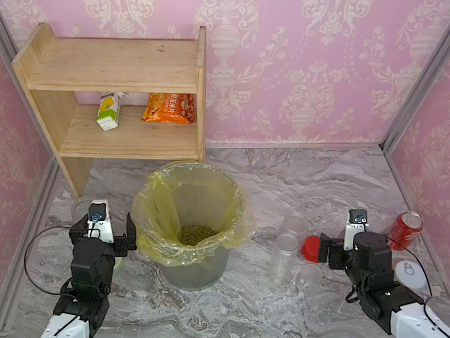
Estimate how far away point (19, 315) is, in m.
0.87
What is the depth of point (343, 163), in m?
1.19
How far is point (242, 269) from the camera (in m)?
0.94
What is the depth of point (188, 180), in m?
0.85
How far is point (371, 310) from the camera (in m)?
0.62
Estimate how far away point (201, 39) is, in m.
0.78
